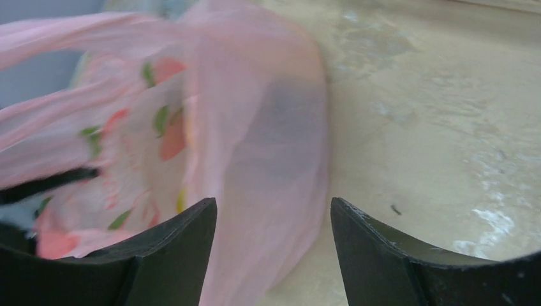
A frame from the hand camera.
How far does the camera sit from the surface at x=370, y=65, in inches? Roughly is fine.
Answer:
13 in
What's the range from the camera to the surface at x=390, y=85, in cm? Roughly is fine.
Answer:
32 cm
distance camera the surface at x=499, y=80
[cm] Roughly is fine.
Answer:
28 cm
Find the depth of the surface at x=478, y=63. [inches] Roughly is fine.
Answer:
11 in
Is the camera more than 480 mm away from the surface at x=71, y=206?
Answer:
no
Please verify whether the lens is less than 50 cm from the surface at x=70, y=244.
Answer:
yes
